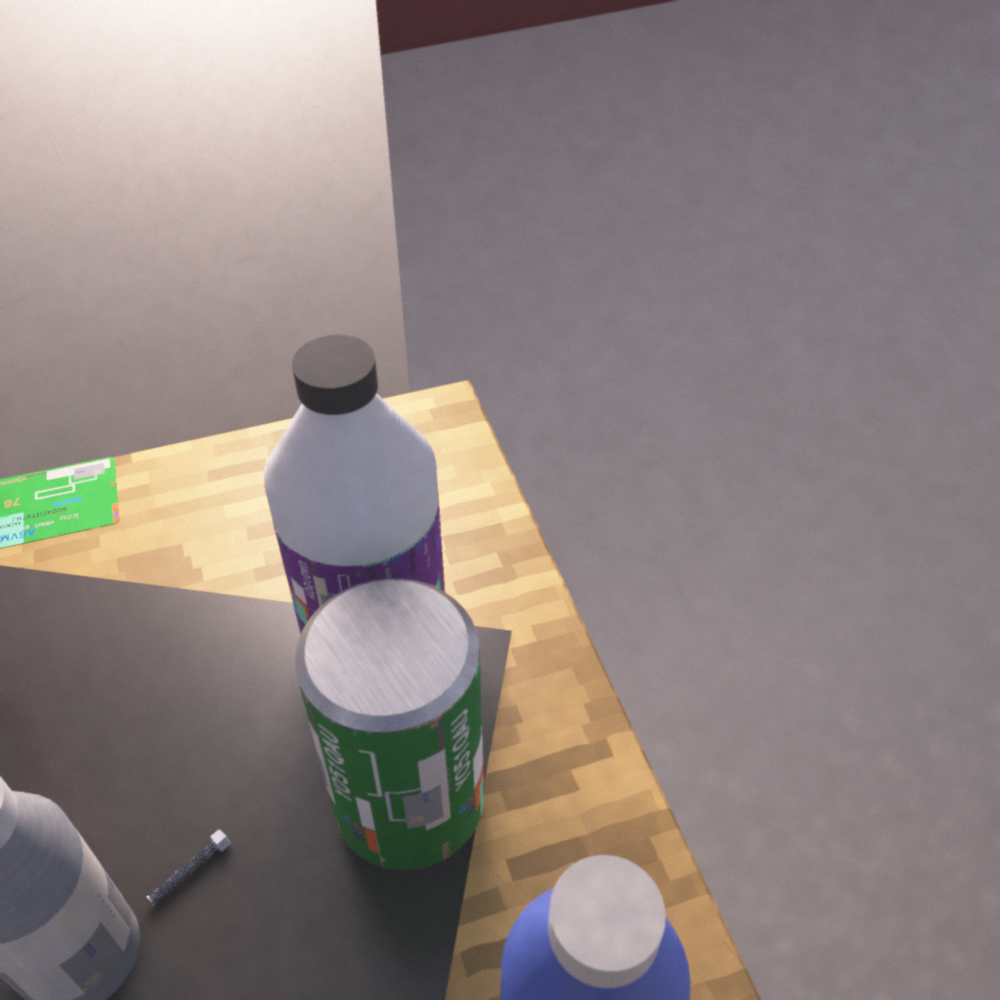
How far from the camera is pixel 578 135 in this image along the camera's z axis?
107.12 inches

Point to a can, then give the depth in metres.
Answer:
[396, 719], 0.347 metres

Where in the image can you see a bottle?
(350, 482)

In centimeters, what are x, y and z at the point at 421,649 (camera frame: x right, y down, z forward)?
(-2.8, 5.3, 36.4)

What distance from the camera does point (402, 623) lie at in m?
0.372

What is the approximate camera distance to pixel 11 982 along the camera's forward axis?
1.216ft

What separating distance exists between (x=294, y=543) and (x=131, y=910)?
16.6 centimetres

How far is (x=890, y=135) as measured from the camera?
8.917 ft

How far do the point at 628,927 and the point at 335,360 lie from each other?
21.4 centimetres

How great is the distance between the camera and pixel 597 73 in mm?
2965

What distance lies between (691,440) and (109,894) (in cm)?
165.4

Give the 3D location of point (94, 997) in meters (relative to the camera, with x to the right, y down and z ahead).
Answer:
(-0.155, 0.191, 0.394)

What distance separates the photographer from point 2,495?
0.582 meters

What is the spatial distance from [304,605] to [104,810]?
0.429 ft

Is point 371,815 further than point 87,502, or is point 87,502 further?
point 87,502

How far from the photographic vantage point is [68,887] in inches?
13.71

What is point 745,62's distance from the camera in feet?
9.878

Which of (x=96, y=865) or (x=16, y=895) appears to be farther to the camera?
(x=96, y=865)

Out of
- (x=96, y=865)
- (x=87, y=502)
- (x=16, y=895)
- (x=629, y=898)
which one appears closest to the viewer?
(x=629, y=898)
